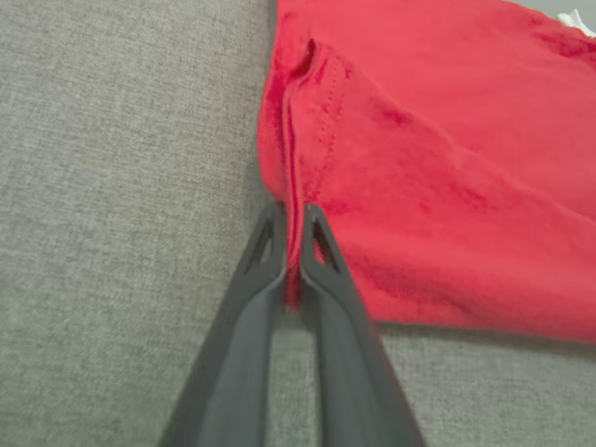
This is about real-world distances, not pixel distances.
Operator: Distance, the point at (313, 116) to the point at (216, 231)?
Robot: Approximately 2.1 inches.
Operator: Work out how far the point at (313, 116) is from the camera's viewpoint.
Robot: Approximately 5.4 inches.
Operator: Is the camera more than 2 inches away from the point at (421, 198)?
Robot: Yes.
Operator: For the point at (312, 29) and the point at (216, 231), whose distance to the camera is larger?
Robot: The point at (312, 29).
